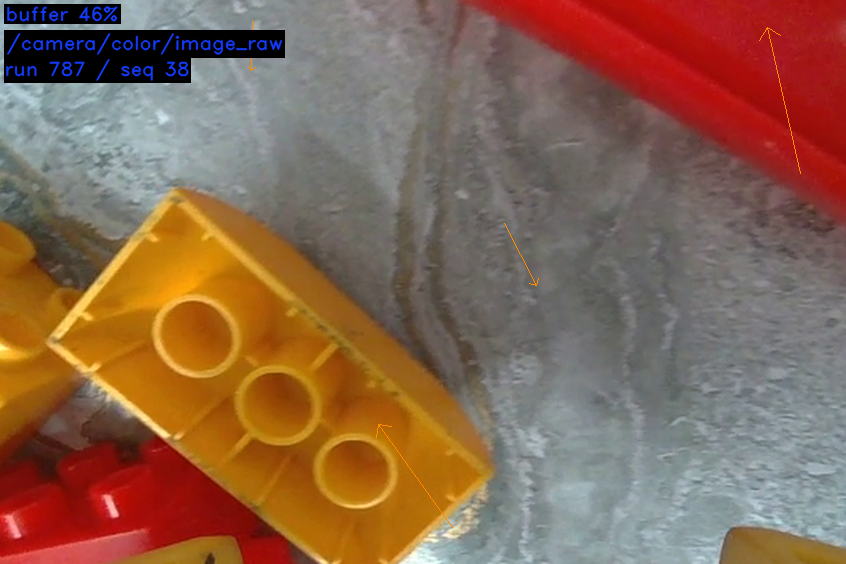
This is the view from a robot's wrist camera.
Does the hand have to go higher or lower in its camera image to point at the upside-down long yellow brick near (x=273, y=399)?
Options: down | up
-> up
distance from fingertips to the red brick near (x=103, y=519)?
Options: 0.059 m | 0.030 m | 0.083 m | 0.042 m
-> 0.059 m
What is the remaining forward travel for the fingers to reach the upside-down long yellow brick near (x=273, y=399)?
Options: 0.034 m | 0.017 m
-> 0.017 m
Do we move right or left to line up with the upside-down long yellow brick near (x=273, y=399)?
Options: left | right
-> left
